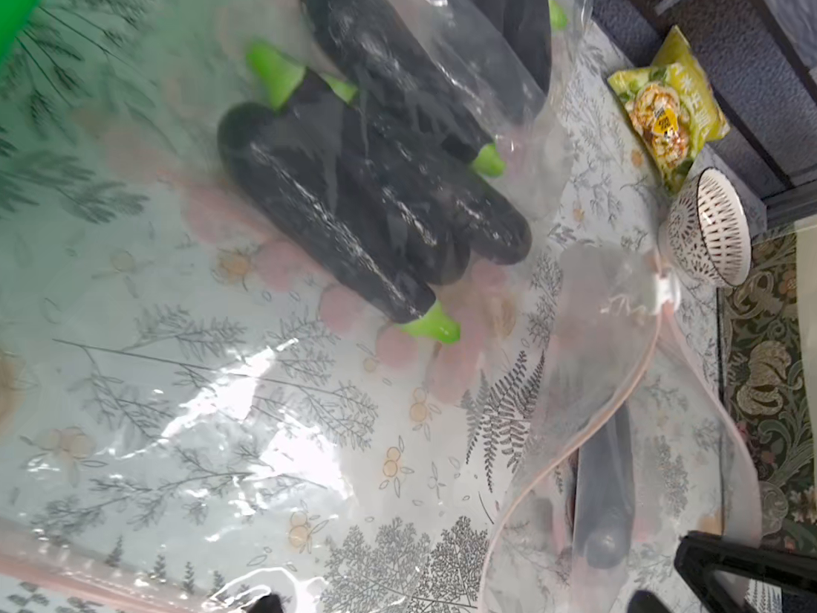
- How wide should I open the fingers to get around the eggplant at [310, 201]? Use centimetres.
- 4.0 centimetres
- Could you estimate how far the eggplant at [310, 201] is from the camera? Use centimetres.
- 24.9 centimetres
